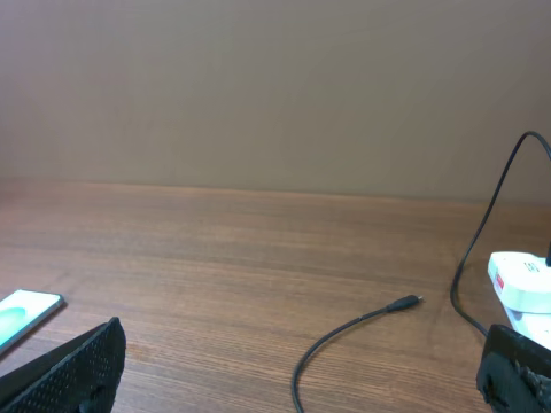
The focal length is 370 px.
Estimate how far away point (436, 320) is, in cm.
35.7
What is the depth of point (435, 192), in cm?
60.4
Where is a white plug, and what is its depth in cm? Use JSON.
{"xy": [538, 288], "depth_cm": 31.1}
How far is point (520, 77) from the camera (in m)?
0.51
